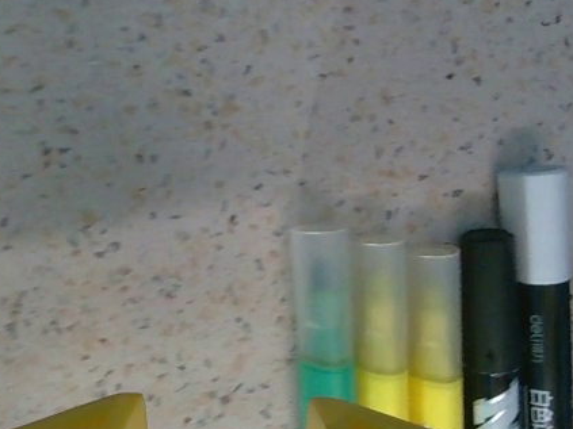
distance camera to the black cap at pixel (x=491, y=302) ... 14 centimeters.
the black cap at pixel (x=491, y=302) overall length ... 4 centimeters.
